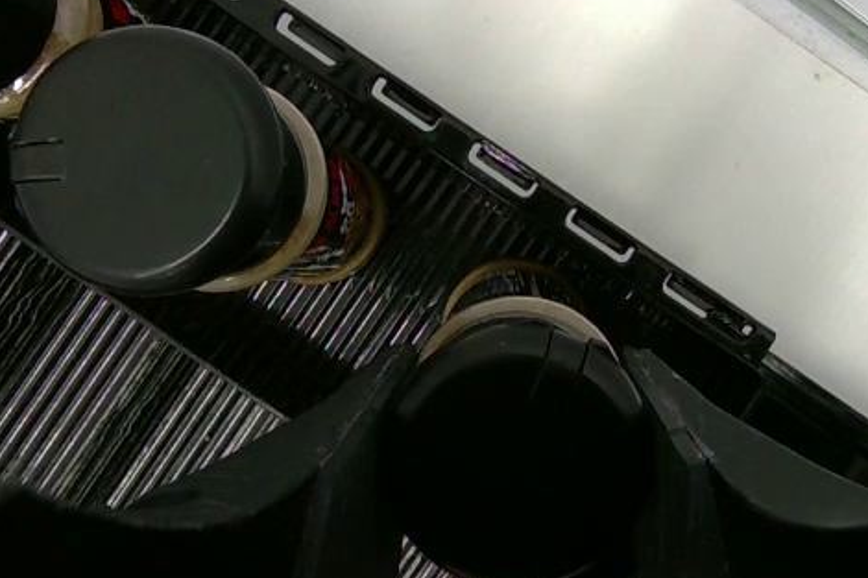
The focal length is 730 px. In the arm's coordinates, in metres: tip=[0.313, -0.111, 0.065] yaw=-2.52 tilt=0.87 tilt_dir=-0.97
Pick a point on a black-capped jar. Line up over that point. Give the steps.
Black-capped jar: at (523, 460)
Where the gripper would land: (518, 364)
Gap right in the picture ~ 0.000 m
Gap up in the picture ~ -0.009 m
Picture right, in the arm's axes = (cos(yaw), sin(yaw)) = (cos(-2.52), sin(-2.52)) = (-0.813, -0.582)
Picture up, in the arm's axes = (-sin(yaw), cos(yaw)) = (0.582, -0.813)
Move = gap right * picture right + gap up * picture up = 0.000 * (-0.813, -0.582) + (-0.009) * (0.582, -0.813) = (-0.005, 0.007) m
New position = tip + move = (0.313, -0.111) + (-0.005, 0.007) = (0.308, -0.104) m
Distance to move = sqrt((-0.005)**2 + 0.007**2) = 0.009 m
Lined up before moving (within 0.02 m)? 0.009 < 0.02, so yes
